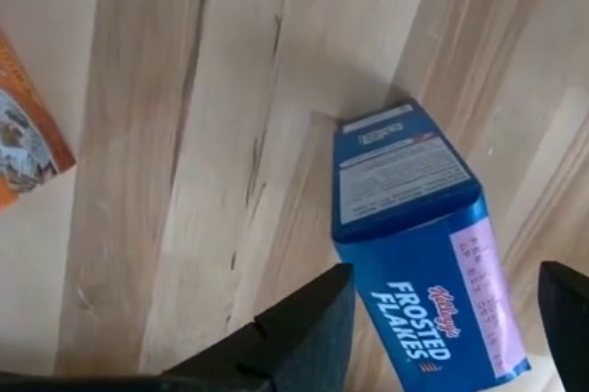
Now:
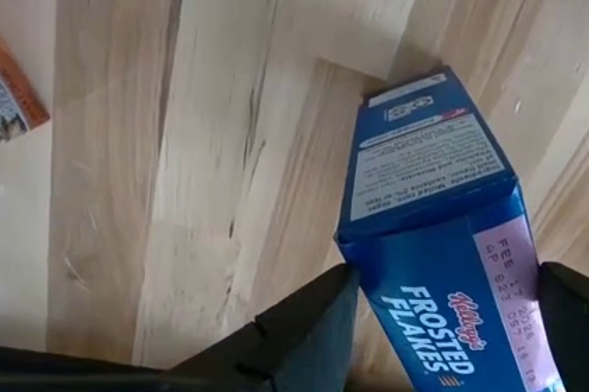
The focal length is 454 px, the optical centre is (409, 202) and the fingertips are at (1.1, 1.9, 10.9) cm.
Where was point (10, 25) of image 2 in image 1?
[47, 84]
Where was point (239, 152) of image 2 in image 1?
[242, 193]
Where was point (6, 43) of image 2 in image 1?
[43, 100]
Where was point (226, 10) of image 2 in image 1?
[236, 70]
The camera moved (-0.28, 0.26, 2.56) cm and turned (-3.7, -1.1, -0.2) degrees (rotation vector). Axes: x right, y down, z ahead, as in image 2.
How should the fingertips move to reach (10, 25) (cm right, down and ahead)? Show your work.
In image 1: (47, 84)
Lens distortion: small
Without the rotation = (47, 84) rotated by (3.7, 1.1, 0.2) degrees = (55, 53)
Disparity in x = 55 - 10 = 45 px
Pixels from centre = 55 - 409 = -354 px
Depth = (focal length × move right - pixels from centre × move ahead) / disparity = (454 × (-0.28) - (-354) × 2.56) / 45 = (-127.12 - (-906.24)) / 45 = 779.12 / 45 = 17.3 cm
Right of the camera ≈ -15.4 cm
Down from the camera ≈ -6.8 cm
Offset = (right, down, depth) - fingertips = (-15.4, -6.8, 17.3) - (1.1, 1.9, 10.9) = (-16.5, -8.7, 6.4) cm
Is that point where the fingertips would close? no
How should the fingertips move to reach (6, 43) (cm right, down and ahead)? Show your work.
In image 1: (43, 100)
Lens distortion: small
Without the rotation = (43, 100) rotated by (3.7, 1.1, 0.2) degrees = (52, 69)
Disparity in x = 52 - 6 = 46 px
Pixels from centre = 52 - 409 = -357 px
Depth = (focal length × move right - pixels from centre × move ahead) / disparity = (454 × (-0.28) - (-357) × 2.56) / 46 = (-127.12 - (-913.92)) / 46 = 786.8 / 46 = 17.1 cm
Right of the camera ≈ -15.4 cm
Down from the camera ≈ -6.1 cm
Offset = (right, down, depth) - fingertips = (-15.4, -6.1, 17.1) - (1.1, 1.9, 10.9) = (-16.5, -8.0, 6.2) cm
Is that point where the fingertips would close? no
